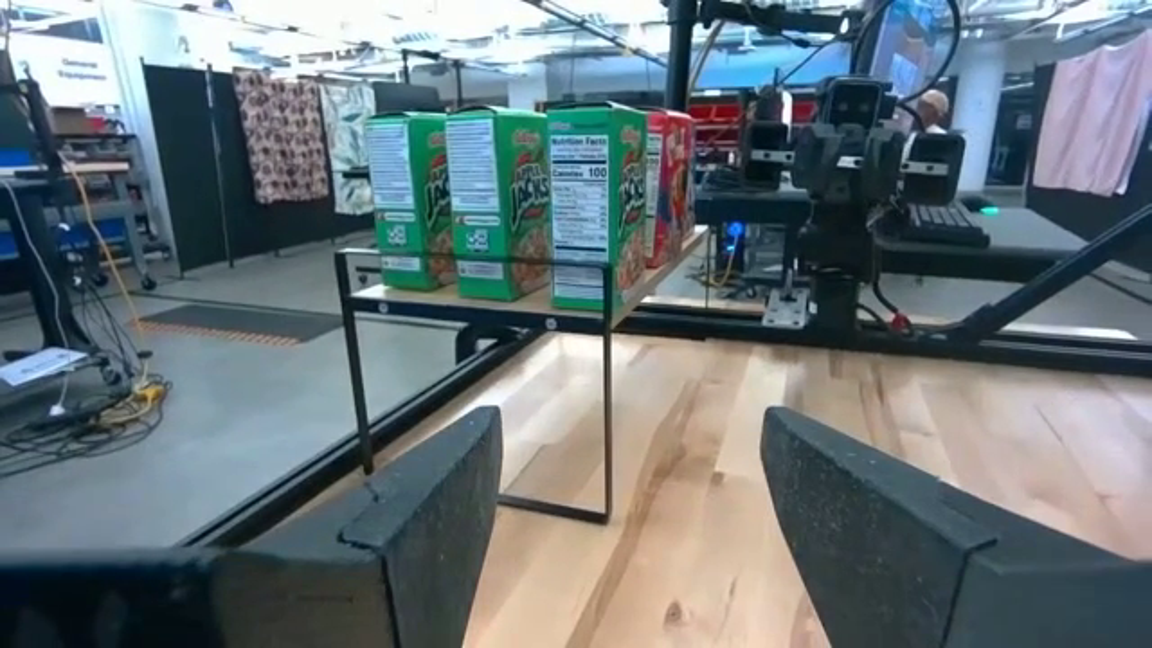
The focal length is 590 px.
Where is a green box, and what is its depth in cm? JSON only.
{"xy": [497, 161], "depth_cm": 36.3}
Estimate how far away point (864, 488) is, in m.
0.074
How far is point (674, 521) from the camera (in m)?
0.400
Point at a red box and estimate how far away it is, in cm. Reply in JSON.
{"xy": [670, 215], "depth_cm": 48.2}
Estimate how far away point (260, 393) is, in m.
2.686
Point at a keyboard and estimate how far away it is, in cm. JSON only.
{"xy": [942, 225], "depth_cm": 99.3}
